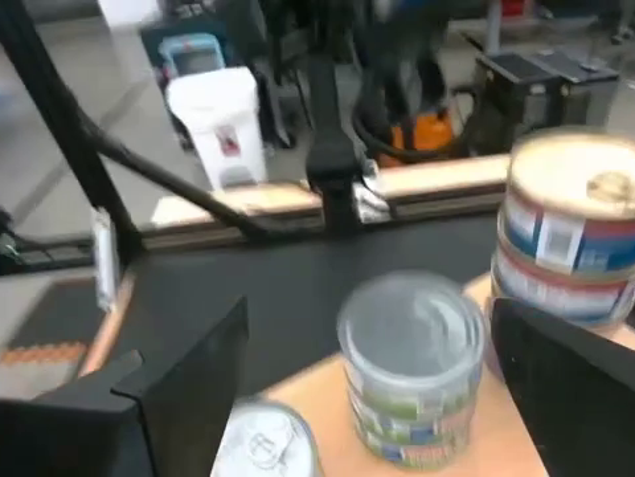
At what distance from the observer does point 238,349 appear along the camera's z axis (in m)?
0.098

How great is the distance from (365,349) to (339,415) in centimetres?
9.8

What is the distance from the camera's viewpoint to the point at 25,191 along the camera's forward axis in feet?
9.725

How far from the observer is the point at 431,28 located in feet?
0.818

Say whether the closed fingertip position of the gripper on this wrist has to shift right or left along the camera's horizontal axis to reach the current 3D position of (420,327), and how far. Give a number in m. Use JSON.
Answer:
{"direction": "right", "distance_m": 0.045}

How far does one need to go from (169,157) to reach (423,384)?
2935 mm

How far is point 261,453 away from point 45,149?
3.979 metres

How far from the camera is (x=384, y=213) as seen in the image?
0.716m

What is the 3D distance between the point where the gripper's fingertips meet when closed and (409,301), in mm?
160

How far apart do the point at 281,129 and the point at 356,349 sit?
2.773 m

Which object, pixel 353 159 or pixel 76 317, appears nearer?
pixel 353 159

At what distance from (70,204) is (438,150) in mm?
2252

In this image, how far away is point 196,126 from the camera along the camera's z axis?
2.338m

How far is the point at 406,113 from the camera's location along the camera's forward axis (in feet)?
0.933

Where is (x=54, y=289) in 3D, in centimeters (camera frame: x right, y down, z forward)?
(-126.2, 24.6, 208.8)

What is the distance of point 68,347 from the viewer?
1.777 metres

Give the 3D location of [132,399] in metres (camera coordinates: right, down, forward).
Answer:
(-0.025, 0.022, 0.058)

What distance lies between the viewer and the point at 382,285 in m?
0.275

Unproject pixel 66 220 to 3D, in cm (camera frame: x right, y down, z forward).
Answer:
(-148.6, -10.6, 257.9)

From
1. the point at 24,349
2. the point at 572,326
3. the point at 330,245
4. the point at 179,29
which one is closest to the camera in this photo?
the point at 572,326

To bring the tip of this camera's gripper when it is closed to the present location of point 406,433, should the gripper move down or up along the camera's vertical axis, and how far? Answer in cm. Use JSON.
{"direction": "down", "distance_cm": 9.3}

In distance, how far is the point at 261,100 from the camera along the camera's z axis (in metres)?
2.760

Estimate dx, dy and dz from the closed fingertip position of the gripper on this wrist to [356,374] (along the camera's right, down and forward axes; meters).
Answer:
(0.007, 0.056, 0.127)

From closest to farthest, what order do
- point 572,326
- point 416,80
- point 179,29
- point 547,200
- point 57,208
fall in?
point 572,326 < point 547,200 < point 416,80 < point 179,29 < point 57,208

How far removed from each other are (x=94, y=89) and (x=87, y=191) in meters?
3.926

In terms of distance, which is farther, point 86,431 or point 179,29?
point 179,29

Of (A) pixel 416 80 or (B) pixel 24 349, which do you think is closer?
(A) pixel 416 80
